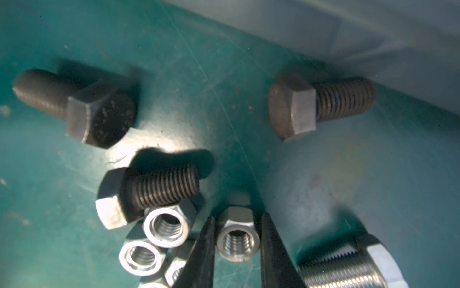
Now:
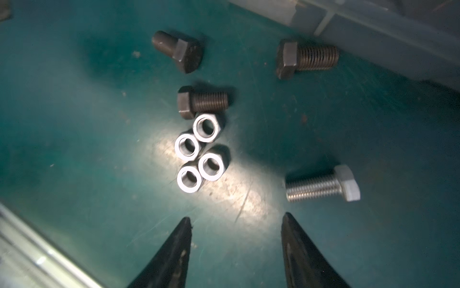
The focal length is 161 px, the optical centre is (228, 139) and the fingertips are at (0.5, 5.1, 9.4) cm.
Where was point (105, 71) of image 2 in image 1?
out of view
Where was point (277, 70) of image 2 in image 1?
[272, 121]
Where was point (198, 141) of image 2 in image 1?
[158, 247]
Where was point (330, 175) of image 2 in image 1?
[359, 256]
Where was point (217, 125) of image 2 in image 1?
[184, 217]
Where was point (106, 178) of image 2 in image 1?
out of view
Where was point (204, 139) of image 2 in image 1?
[167, 242]
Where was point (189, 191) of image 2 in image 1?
out of view
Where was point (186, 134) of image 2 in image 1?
[134, 241]
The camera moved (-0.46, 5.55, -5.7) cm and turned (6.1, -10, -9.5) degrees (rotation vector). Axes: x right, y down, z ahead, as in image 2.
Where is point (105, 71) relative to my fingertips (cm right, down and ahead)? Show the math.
In image 1: out of view, so can't triangulate
Depth by eye ≈ 16.4 cm
Right of the camera ≈ -12.5 cm
Down from the camera ≈ -6.4 cm
From the fingertips = (right, down, depth) − fingertips = (-12.5, -6.4, 16.4) − (0.5, 5.1, 9.4) = (-13.0, -11.5, 7.0) cm
If I closed now, would that point be between the fingertips? no
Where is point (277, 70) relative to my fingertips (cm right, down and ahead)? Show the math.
In image 1: (272, 121)
Lens distortion: small
Corrected for the turn = (272, 121) rotated by (-6.1, 10, 9.5) degrees = (305, 148)
Parallax in y = 148 − 70 = 78 px
Pixels from centre = 148 − 139 = 9 px
Depth = (focal length × move down − pixels from centre × move ahead) / parallax = (161 × 5.55 − 9 × (-5.7)) / 78 = (893.55 − (-51.3)) / 78 = 944.85 / 78 = 12.1 cm
Right of the camera ≈ 3.7 cm
Down from the camera ≈ -4.8 cm
From the fingertips = (right, down, depth) − fingertips = (3.7, -4.8, 12.1) − (0.5, 5.1, 9.4) = (3.2, -9.9, 2.7) cm
If I closed now, would that point be between the fingertips? no
